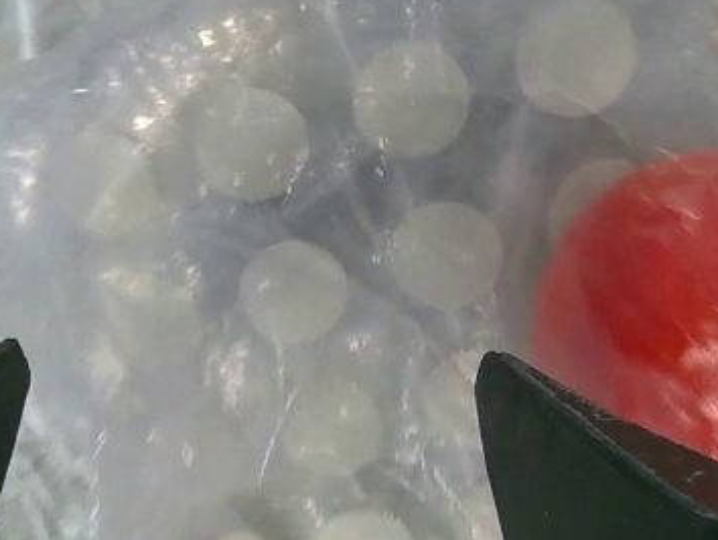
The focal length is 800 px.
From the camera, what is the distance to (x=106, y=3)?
0.196m

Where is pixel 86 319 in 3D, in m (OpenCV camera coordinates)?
(-0.077, 0.014, 0.218)

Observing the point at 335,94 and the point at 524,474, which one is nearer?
the point at 524,474

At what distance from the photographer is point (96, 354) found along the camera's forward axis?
221 millimetres

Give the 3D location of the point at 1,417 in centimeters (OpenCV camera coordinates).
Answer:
(-6.2, 2.6, 13.2)

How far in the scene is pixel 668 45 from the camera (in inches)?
8.00

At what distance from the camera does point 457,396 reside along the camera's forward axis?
0.743 ft

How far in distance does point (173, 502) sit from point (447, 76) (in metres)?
0.145

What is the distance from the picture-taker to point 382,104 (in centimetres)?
20.5

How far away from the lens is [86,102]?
0.665ft

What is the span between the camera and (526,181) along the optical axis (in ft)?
0.693

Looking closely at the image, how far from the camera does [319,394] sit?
225 millimetres

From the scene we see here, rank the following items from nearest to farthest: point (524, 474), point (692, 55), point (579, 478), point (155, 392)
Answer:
point (579, 478) → point (524, 474) → point (692, 55) → point (155, 392)

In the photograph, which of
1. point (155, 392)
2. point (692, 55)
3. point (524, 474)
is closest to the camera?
point (524, 474)

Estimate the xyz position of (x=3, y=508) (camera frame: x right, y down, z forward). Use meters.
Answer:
(-0.109, 0.073, 0.233)

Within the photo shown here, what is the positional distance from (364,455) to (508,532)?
9.9 centimetres

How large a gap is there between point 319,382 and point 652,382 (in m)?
0.096

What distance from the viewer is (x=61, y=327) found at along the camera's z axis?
0.219m

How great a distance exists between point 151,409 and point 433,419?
0.081 m

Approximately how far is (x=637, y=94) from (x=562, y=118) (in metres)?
0.019

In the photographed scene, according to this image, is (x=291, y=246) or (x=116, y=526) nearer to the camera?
(x=291, y=246)

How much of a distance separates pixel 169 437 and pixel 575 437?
0.496 feet
